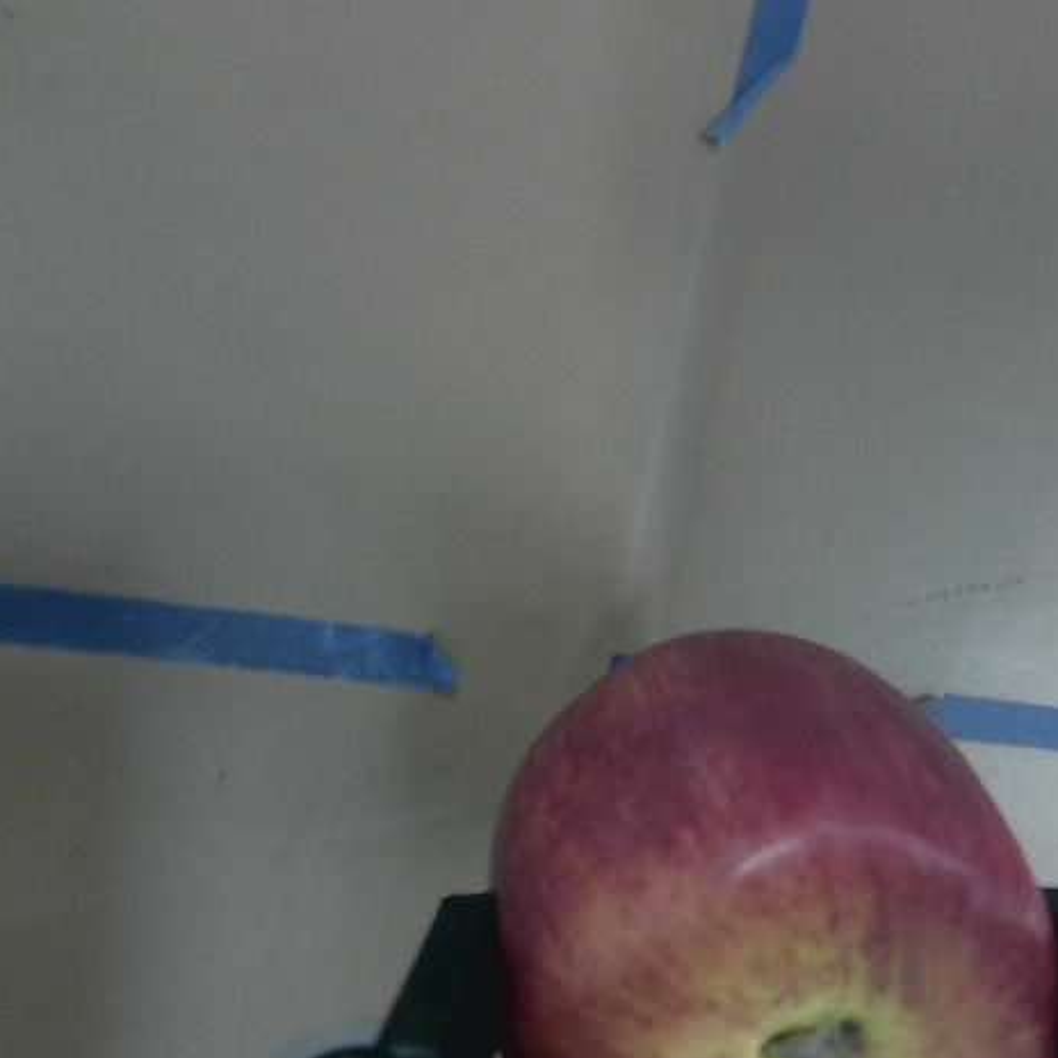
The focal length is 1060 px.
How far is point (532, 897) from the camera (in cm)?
14.1
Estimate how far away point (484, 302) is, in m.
0.181
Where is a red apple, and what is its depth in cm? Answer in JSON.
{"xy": [764, 888], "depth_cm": 13.7}
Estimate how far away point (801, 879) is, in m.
0.137
